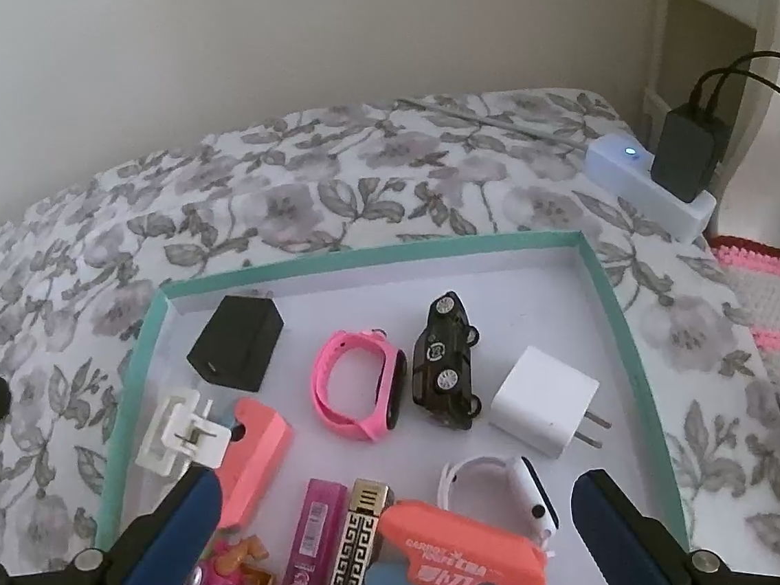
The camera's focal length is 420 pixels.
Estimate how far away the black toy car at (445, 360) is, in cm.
21.0
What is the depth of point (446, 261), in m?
0.26
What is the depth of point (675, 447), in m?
0.19
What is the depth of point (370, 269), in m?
0.26
